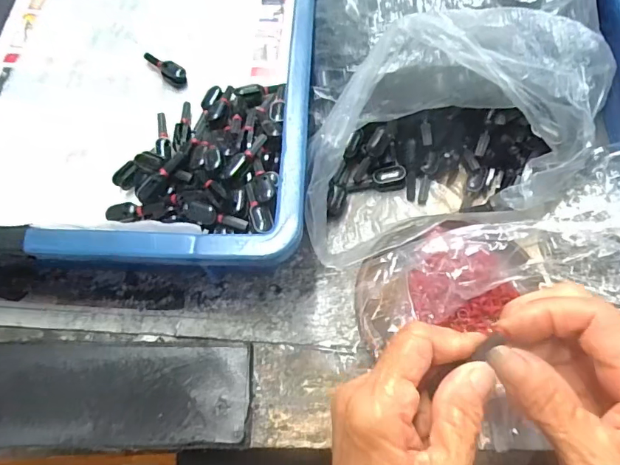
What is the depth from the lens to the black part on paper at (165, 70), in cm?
37.7
